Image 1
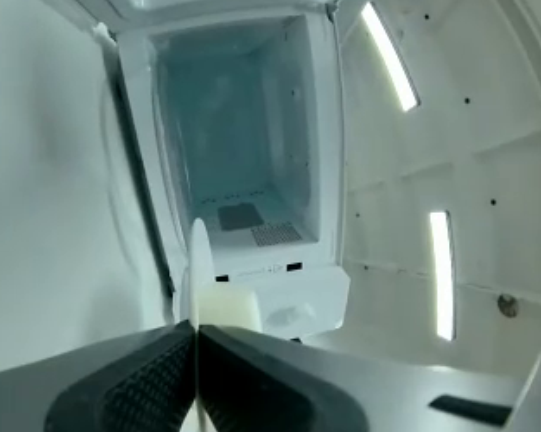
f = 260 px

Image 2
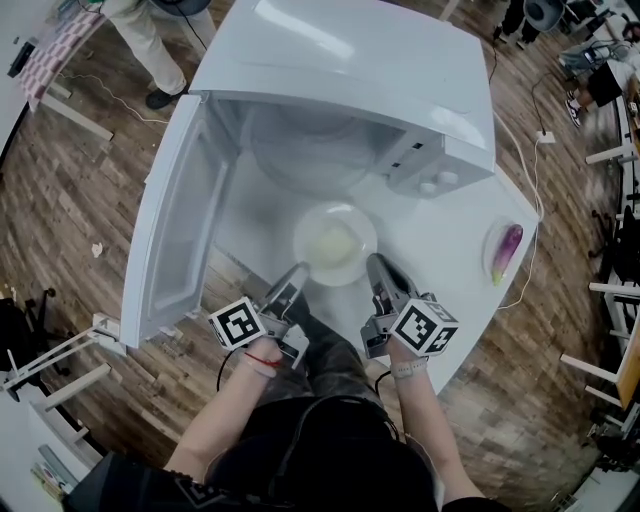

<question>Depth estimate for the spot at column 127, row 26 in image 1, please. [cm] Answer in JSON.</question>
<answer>{"answer_cm": 19.6}</answer>
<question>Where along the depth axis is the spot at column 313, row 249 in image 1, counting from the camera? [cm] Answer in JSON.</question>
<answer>{"answer_cm": 35.8}</answer>
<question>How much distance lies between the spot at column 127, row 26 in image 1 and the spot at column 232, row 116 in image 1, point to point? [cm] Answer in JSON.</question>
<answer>{"answer_cm": 30.7}</answer>
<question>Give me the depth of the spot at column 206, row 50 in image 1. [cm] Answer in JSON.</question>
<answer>{"answer_cm": 39.8}</answer>
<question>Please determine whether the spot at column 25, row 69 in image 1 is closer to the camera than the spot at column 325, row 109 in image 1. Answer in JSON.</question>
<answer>{"answer": true}</answer>
